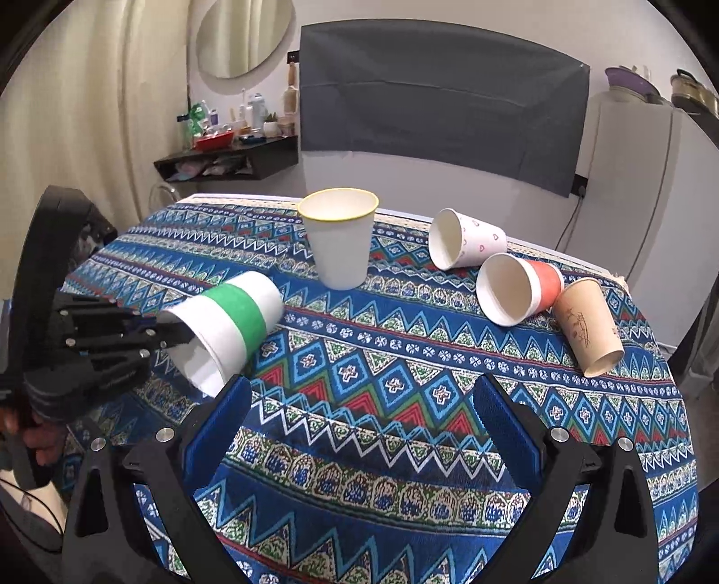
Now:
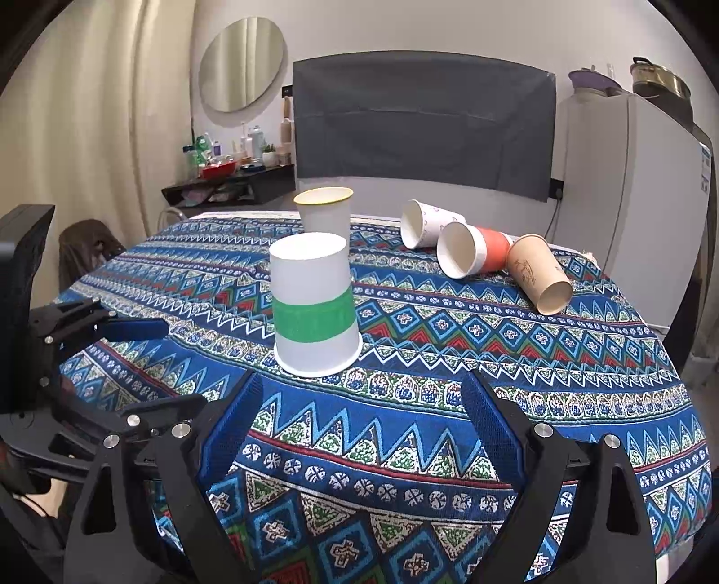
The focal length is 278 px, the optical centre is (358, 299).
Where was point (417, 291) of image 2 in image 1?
[454, 344]
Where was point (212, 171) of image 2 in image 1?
[208, 142]
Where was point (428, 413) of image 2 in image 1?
[464, 535]
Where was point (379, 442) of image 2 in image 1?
[410, 572]
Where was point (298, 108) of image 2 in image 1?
[305, 76]
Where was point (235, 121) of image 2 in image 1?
[235, 87]
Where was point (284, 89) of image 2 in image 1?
[290, 54]
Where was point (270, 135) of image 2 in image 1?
[272, 104]
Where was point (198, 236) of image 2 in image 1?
[183, 232]
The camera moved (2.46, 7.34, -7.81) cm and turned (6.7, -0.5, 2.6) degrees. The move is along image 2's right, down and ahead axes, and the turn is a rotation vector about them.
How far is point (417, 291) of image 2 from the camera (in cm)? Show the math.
Match in image 1: (454, 344)
Lens distortion: small
Corrected for the turn = (454, 344) rotated by (-6.7, 0.5, -2.6) degrees = (462, 374)
Disparity in y = 374 - 291 = 83 px
Pixels from centre = 374 - 299 = 75 px
Depth = (focal length * move down - pixels from centre * move ahead) / disparity = (278 * 7.34 - 75 * (-7.81)) / 83 = (2040.52 - (-585.75)) / 83 = 2626.27 / 83 = 31.6 cm
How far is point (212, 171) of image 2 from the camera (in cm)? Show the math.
Match in image 1: (208, 142)
Lens distortion: too large to triangulate
Depth: about 104.4 cm
